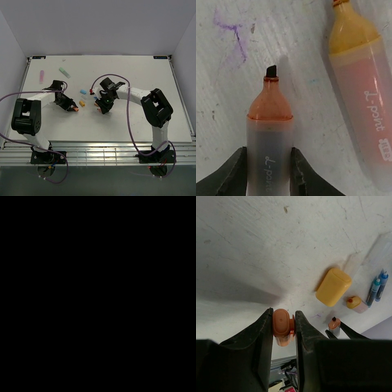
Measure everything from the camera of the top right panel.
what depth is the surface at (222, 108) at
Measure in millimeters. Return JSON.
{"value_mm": 154}
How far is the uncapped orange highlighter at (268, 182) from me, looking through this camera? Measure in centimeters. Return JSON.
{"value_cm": 13.3}
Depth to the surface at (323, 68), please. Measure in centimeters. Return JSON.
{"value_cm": 13.5}
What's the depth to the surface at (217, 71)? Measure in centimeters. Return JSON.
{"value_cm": 14.7}
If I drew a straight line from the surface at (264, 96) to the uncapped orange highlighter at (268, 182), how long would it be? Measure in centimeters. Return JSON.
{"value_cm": 4.5}
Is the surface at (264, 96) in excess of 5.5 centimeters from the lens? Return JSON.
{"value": true}
